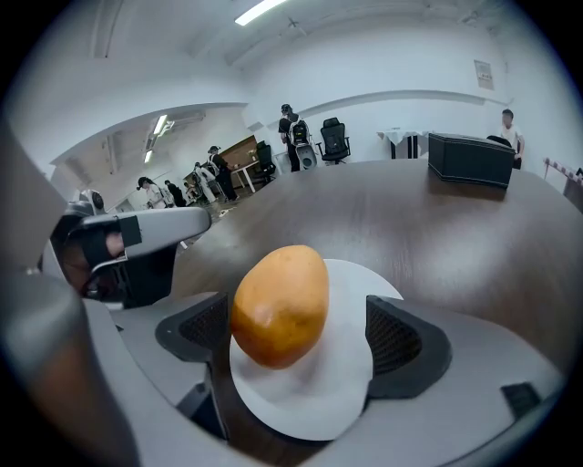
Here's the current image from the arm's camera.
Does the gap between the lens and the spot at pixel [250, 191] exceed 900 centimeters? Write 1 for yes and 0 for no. 0
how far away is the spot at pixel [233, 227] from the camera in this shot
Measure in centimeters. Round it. 34 centimeters.
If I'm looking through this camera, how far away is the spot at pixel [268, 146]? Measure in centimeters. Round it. 318 centimeters.
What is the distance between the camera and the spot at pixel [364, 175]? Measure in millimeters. 348 millimeters.
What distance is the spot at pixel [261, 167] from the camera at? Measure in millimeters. 3498 millimeters.
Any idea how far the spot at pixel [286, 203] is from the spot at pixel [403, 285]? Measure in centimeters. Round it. 30 centimeters.
